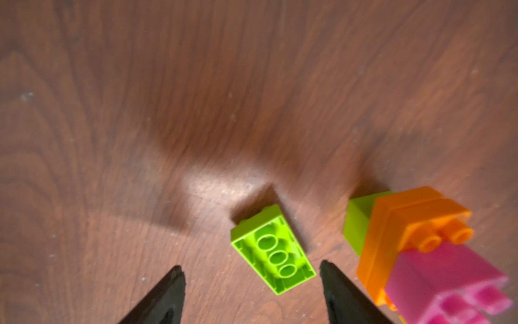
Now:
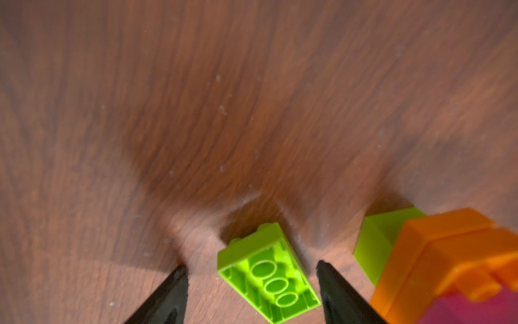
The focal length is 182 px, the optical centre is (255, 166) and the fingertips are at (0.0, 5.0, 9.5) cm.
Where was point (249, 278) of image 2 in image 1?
[255, 251]
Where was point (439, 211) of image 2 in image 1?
[404, 190]
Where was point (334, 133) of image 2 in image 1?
[318, 132]
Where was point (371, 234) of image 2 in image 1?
[354, 213]
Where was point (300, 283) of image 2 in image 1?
[298, 258]
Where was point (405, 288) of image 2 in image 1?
[378, 251]
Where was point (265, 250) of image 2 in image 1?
[267, 225]
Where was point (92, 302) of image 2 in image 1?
[128, 277]
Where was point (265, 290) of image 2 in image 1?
[269, 261]
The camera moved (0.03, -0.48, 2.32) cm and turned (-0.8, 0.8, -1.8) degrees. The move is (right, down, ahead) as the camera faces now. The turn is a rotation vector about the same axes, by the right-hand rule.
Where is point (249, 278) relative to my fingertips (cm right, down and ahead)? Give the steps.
In image 1: (255, 251)
Lens distortion: small
With the camera's turn undone = (255, 251) rotated by (0.8, -0.8, 1.8) degrees = (250, 248)
Shift in y = 248 - 278 = -30 px
Pixels from centre = 248 - 166 = 82 px
Depth = (focal length * move down - pixels from centre * move ahead) / shift = (182 * (-0.48) - 82 * 2.32) / (-30) = (-87.36 - 190.24) / (-30) = -277.6 / (-30) = 9.3 cm
Right of the camera ≈ -0.3 cm
Down from the camera ≈ 5.3 cm
From the fingertips = (right, down, depth) - fingertips = (-0.3, 5.3, 9.3) - (0.0, 5.0, 9.5) = (-0.3, 0.3, -0.2) cm
Between the fingers? yes
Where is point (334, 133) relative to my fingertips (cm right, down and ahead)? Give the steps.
In image 1: (318, 132)
Lens distortion: small
With the camera's turn undone = (318, 132) rotated by (0.8, -0.8, 1.8) degrees = (316, 131)
Shift in x = 316 - 334 = -18 px
Pixels from centre = 316 - 255 = 61 px
Depth = (focal length * move right - pixels from centre * move ahead) / shift = (182 * 0.03 - 61 * 2.32) / (-18) = (5.46 - 141.52) / (-18) = -136.06 / (-18) = 7.6 cm
Right of the camera = (x - centre x) * depth / focal length = (334 - 255) * 7.6 / 182 = 3.3 cm
Down from the camera = (y - centre y) * depth / focal length = (133 - 166) * 7.6 / 182 = -1.4 cm
From the fingertips = (right, down, depth) - fingertips = (3.3, -1.4, 7.6) - (0.0, 5.0, 9.5) = (3.3, -6.4, -1.9) cm
Between the fingers? no
